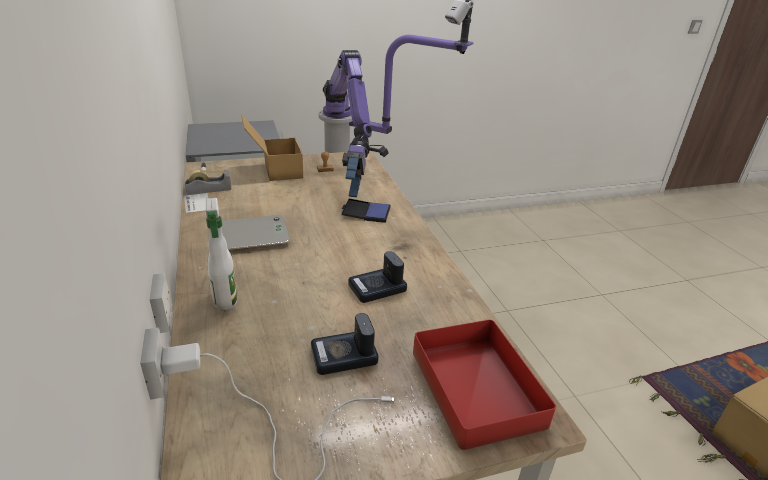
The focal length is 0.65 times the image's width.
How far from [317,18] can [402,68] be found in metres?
0.562

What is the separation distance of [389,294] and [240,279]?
0.393 metres

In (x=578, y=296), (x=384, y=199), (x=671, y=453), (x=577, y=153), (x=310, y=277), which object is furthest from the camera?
(x=577, y=153)

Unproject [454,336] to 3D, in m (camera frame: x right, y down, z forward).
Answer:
(0.157, 0.215, 1.123)

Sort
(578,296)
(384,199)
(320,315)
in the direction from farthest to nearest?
(578,296), (384,199), (320,315)

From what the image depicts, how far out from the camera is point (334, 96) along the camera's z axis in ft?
6.641

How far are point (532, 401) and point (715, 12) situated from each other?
356.4cm

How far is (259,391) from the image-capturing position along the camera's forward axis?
1.001 meters

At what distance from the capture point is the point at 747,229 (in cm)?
358.5

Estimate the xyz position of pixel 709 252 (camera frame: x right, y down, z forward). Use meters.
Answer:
(2.124, 0.082, 3.284)

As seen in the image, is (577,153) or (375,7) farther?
(577,153)

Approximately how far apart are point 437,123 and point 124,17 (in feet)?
7.677

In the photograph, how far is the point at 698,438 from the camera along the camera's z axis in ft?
6.631

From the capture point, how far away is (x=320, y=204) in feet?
5.582

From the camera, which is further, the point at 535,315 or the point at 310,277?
the point at 535,315

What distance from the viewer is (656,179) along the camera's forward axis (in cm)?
400.0

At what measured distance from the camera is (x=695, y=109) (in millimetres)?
3752

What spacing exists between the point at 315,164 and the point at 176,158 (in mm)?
519

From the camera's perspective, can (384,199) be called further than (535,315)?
No

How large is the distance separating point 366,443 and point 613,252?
9.111 feet

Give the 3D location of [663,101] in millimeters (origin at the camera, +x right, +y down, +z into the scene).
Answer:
(2012, -997, 3623)

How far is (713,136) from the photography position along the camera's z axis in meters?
3.946

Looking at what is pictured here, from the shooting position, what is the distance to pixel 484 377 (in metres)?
1.057
